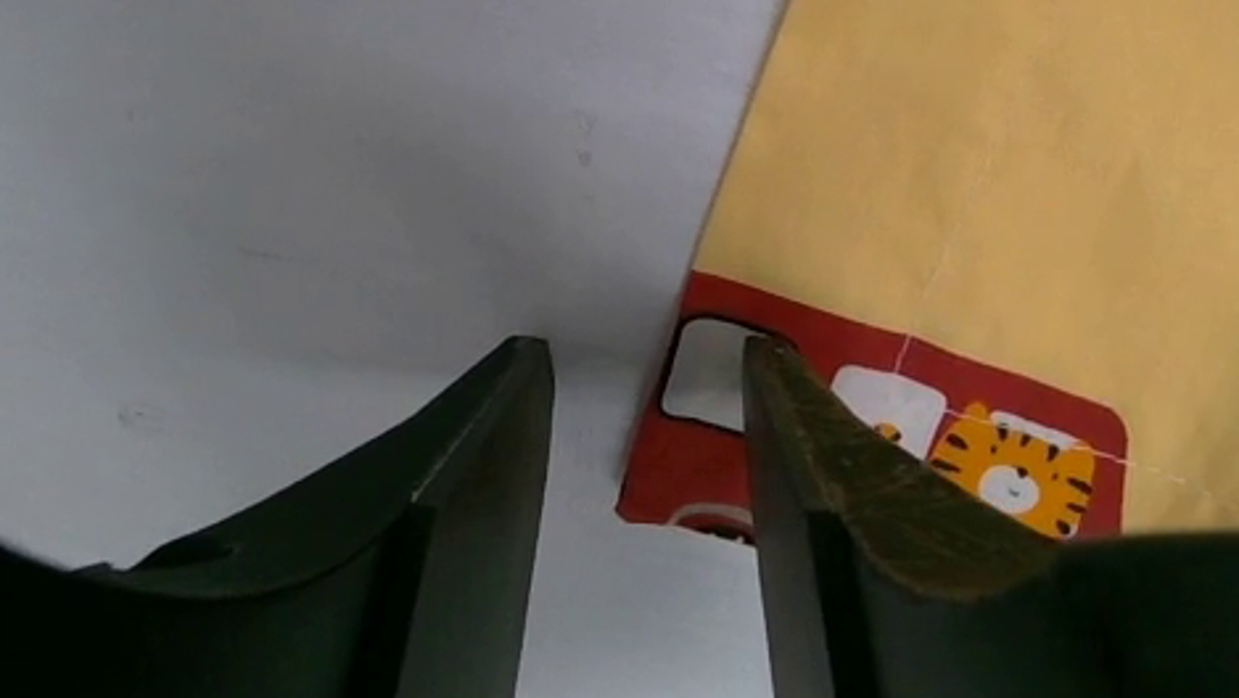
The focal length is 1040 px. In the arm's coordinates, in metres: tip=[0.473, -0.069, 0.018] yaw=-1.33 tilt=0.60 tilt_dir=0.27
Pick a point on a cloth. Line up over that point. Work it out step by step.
Cloth: pixel (1124, 181)
Spot straight below the gripper: (640, 354)
Error right in the picture: about 0.065 m
Error up in the picture: about 0.026 m
Picture right, in the arm's axes = (cos(yaw), sin(yaw)) = (cos(-1.33), sin(-1.33)) = (0.238, -0.971)
Picture up, in the arm's axes = (-sin(yaw), cos(yaw)) = (0.971, 0.238)
Move = error right * picture right + error up * picture up = 0.065 * (0.238, -0.971) + 0.026 * (0.971, 0.238) = (0.041, -0.057) m
Goal = tip + move = (0.473, -0.069) + (0.041, -0.057) = (0.514, -0.126) m
Length of the move = sqrt(0.041^2 + (-0.057)^2) = 0.070 m
Lined up before moving (within 0.02 m)? 0.070 >= 0.02, so no
